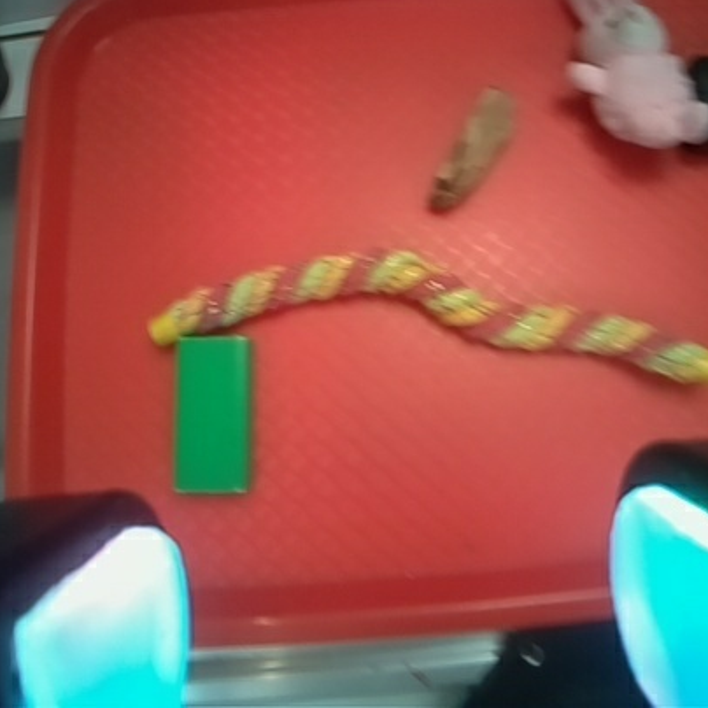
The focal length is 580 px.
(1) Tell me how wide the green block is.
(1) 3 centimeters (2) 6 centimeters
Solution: (1) 3 centimeters
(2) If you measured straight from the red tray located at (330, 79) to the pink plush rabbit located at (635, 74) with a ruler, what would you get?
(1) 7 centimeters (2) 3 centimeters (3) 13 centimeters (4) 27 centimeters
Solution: (3) 13 centimeters
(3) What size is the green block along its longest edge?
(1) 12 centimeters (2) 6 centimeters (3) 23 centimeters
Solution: (2) 6 centimeters
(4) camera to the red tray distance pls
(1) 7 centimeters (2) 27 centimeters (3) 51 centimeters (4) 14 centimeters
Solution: (2) 27 centimeters
